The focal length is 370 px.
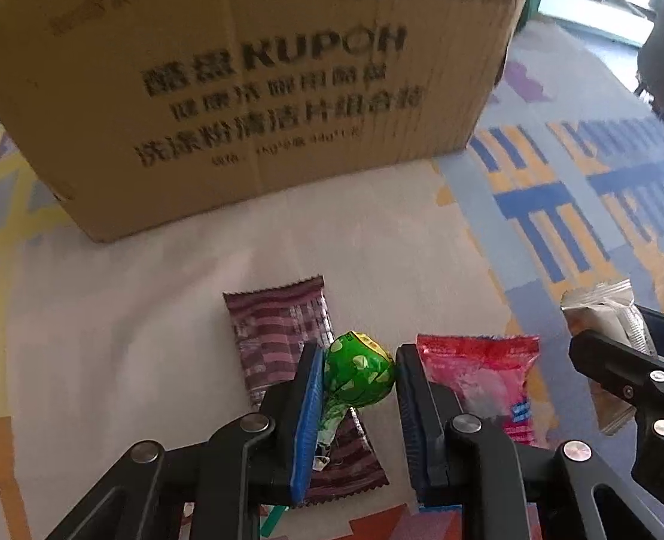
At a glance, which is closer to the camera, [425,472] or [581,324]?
[425,472]

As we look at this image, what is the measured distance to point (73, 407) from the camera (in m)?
0.14

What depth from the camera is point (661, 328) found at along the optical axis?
4.39 inches

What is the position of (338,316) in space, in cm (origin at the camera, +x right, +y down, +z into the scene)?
(0.3, 2.1, 16.6)

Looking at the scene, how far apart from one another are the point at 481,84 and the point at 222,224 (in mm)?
154

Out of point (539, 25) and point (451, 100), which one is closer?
point (451, 100)

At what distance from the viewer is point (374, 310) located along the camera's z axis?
6.59 inches

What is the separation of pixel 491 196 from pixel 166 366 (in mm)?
196

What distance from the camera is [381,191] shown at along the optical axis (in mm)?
198

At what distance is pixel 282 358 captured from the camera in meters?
0.15

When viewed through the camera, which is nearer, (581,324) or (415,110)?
(581,324)

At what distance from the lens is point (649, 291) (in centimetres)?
16.9

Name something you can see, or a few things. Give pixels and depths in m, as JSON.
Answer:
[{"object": "dark purple striped snack packet", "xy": [283, 334], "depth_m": 0.154}, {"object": "cardboard box", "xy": [256, 52], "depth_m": 0.115}, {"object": "green lollipop", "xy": [359, 370], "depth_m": 0.112}, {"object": "red snack packet", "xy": [484, 376], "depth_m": 0.128}]

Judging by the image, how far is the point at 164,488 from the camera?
6.1 cm

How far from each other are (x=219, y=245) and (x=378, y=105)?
10.4 cm

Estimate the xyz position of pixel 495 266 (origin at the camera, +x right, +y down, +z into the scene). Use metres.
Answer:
(0.085, -0.002, 0.178)

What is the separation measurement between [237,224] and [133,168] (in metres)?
0.06

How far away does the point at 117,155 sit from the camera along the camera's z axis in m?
0.13
